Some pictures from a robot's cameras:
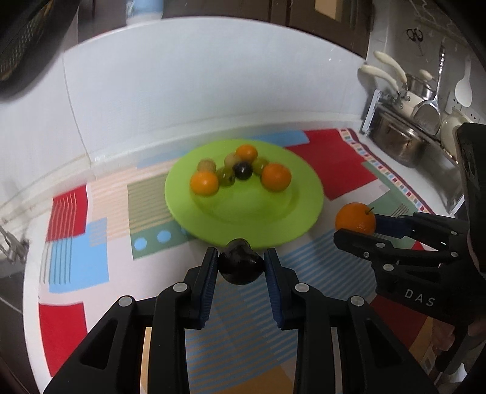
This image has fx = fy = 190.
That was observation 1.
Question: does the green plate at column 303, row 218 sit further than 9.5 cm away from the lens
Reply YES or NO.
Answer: YES

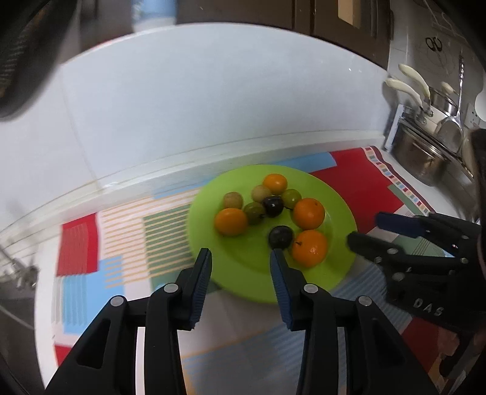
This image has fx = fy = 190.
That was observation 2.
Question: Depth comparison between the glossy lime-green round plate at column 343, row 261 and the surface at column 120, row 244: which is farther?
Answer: From the camera's viewpoint, the farther of the glossy lime-green round plate at column 343, row 261 and the surface at column 120, row 244 is the surface at column 120, row 244.

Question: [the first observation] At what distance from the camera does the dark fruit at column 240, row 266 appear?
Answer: In camera coordinates, the dark fruit at column 240, row 266 has a depth of 10.5 cm.

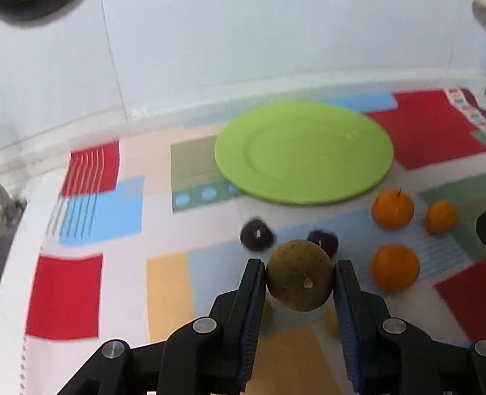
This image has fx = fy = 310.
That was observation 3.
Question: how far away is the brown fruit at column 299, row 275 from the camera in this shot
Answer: Along the camera's viewing axis, the brown fruit at column 299, row 275 is 11.0 cm out.

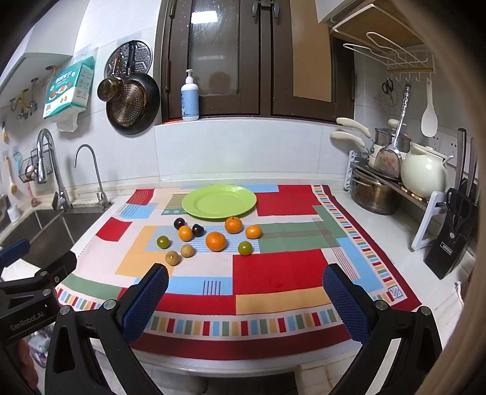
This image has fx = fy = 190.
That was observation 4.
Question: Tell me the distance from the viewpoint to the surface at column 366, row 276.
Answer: From the viewpoint of this photo, the surface at column 366, row 276 is 29.2 cm away.

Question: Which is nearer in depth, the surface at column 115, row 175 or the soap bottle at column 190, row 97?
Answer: Of the surface at column 115, row 175 and the soap bottle at column 190, row 97, the camera is closer to the soap bottle at column 190, row 97.

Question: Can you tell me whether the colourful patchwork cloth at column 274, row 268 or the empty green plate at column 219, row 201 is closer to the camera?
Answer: Of the empty green plate at column 219, row 201 and the colourful patchwork cloth at column 274, row 268, the one nearer the lens is the colourful patchwork cloth.

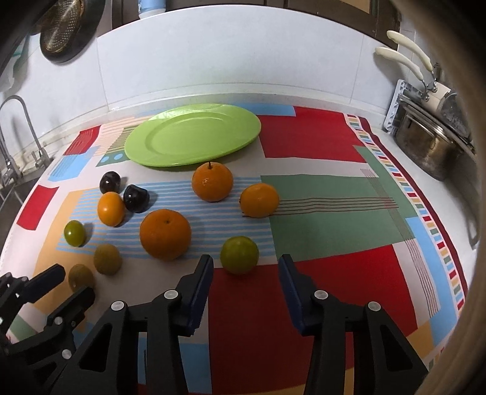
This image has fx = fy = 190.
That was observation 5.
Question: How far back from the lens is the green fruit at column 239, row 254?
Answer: Measured from the camera, the green fruit at column 239, row 254 is 12.5 cm away.

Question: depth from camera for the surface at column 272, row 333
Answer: The distance from the camera to the surface at column 272, row 333 comes out to 10.8 cm.

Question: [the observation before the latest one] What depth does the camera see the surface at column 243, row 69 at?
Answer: Looking through the camera, the surface at column 243, row 69 is about 52.6 cm away.

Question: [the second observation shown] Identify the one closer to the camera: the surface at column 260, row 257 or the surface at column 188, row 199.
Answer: Of the surface at column 188, row 199 and the surface at column 260, row 257, the one nearer the lens is the surface at column 260, row 257.

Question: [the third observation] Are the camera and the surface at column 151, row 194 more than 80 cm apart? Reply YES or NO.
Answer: NO

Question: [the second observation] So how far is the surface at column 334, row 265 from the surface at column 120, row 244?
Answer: As the crow flies, the surface at column 334, row 265 to the surface at column 120, row 244 is 26.9 cm.

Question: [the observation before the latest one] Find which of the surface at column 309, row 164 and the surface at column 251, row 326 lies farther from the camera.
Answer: Given the surface at column 309, row 164 and the surface at column 251, row 326, the farther one from the lens is the surface at column 309, row 164.

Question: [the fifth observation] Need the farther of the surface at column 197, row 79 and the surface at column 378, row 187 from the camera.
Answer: Of the surface at column 197, row 79 and the surface at column 378, row 187, the one sitting further away is the surface at column 197, row 79.

